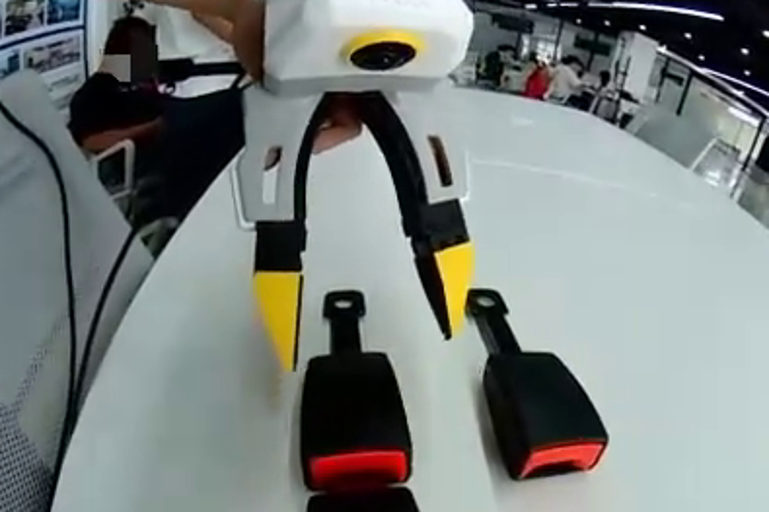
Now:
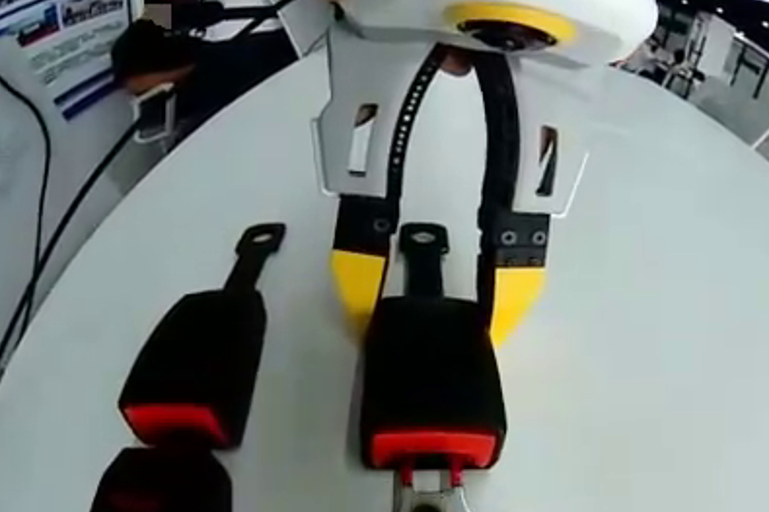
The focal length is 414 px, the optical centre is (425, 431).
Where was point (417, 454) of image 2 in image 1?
moved
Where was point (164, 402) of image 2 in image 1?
[347, 441]
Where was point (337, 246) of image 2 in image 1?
moved
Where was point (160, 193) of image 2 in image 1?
[199, 252]
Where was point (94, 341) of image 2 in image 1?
[190, 396]
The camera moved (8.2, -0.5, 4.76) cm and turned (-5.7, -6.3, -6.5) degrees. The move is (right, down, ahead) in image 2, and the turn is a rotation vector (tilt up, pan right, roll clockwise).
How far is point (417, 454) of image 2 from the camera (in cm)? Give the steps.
Match in image 1: it moved, so can't triangulate
Estimated depth ≈ 14.4 cm
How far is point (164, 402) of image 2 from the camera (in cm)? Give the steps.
Match in image 1: (347, 441)
Lens distortion: too large to triangulate
Estimated depth ≈ 13.0 cm
